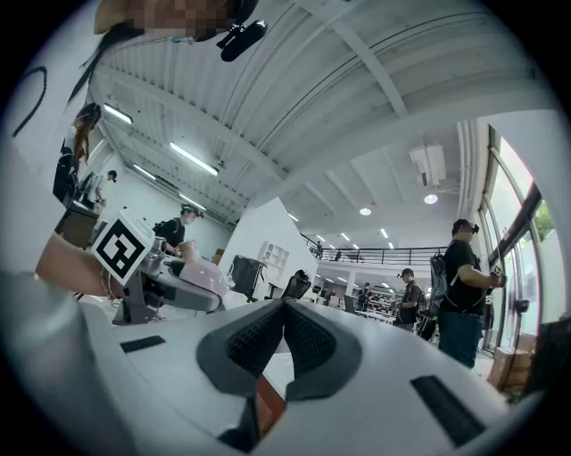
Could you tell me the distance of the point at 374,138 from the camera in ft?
3.445

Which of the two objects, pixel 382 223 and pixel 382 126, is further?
pixel 382 223

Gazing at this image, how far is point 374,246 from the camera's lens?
7.067 m

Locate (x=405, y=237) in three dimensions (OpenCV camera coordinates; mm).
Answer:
(5671, 269, 5061)

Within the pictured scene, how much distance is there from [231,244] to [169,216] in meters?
3.589

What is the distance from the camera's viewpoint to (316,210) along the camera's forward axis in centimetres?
838.1

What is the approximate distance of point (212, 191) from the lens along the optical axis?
4.049m

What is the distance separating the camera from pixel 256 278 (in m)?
2.901

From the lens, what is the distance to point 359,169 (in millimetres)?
4964

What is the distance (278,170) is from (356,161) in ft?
14.141

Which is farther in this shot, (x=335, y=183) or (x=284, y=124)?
(x=335, y=183)

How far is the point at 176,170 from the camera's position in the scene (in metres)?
3.446

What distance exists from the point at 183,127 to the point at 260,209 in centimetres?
299.0

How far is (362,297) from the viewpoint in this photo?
178.74 inches

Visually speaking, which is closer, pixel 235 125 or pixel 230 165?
pixel 235 125

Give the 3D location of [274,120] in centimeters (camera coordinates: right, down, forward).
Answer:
(-14.8, -150.8, 150.3)

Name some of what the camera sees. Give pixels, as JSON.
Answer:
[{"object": "bottle", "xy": [197, 270]}]

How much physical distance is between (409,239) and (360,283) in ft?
12.311
